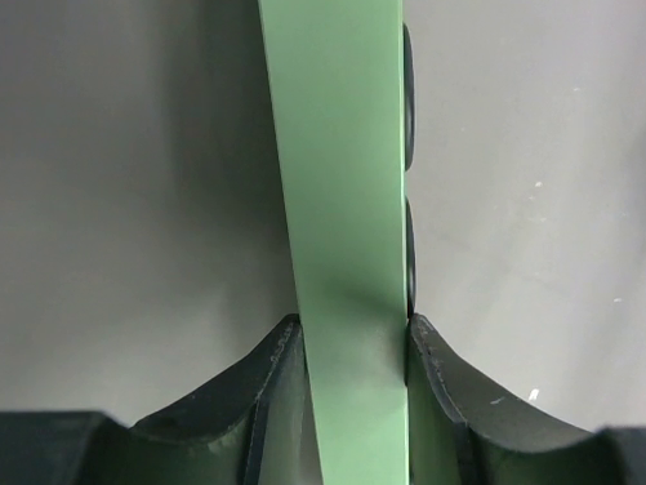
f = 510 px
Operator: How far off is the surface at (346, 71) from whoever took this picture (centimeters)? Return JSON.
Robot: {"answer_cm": 11.0}
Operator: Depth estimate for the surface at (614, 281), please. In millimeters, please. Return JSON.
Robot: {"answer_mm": 309}
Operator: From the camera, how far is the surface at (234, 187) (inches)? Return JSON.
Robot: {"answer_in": 5.9}
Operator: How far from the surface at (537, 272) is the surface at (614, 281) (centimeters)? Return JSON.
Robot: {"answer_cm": 9.3}
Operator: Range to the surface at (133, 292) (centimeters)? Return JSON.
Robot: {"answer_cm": 14.3}
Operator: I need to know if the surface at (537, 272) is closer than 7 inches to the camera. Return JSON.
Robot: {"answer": false}
